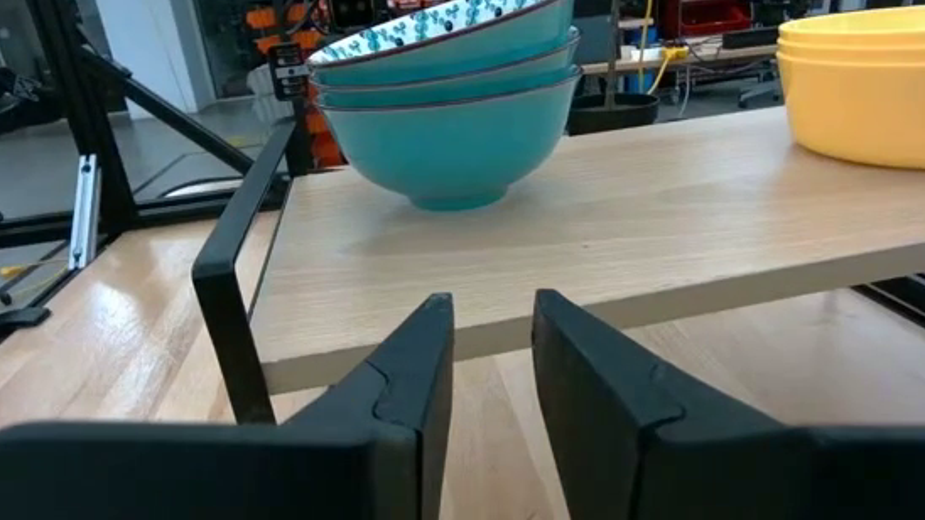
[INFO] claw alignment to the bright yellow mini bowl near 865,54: right 17.0 cm and up 4.2 cm
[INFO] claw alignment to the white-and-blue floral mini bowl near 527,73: right 2.5 cm and up 3.6 cm
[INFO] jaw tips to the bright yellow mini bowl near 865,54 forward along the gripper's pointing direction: 14.1 cm
